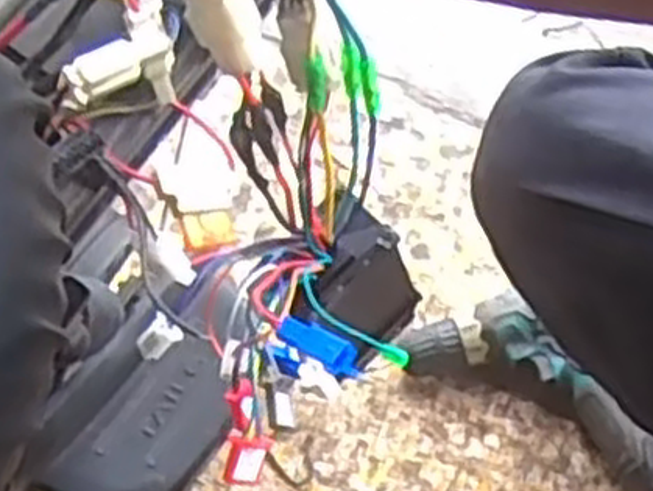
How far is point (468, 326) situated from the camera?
834mm

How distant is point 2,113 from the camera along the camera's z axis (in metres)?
0.236

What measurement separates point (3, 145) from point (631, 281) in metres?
0.336

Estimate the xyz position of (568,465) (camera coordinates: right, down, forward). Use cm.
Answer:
(17.8, 16.3, 80.3)

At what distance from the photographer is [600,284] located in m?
0.515

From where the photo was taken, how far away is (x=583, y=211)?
51.7cm

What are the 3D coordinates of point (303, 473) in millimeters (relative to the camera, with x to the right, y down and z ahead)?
(-17, 170, 831)

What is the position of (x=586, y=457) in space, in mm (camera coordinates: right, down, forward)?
(192, 157, 802)

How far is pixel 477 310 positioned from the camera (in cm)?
84.3

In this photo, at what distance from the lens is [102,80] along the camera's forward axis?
0.362 m

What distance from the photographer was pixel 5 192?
23.0 centimetres

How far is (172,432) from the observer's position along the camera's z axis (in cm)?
68.8

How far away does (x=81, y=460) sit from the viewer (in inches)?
26.55
